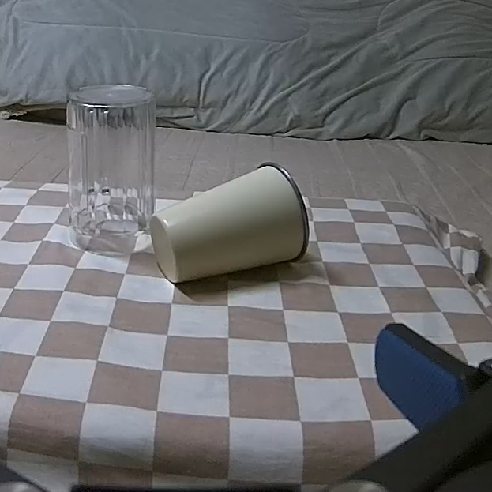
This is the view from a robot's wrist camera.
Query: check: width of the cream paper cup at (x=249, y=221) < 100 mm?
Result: Yep
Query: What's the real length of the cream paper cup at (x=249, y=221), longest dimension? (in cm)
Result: 11.9 cm
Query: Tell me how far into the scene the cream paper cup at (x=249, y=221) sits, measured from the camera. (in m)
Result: 0.437 m
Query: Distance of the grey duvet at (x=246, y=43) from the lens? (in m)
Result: 1.187 m
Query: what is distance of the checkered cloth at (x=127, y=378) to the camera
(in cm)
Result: 33.7 cm
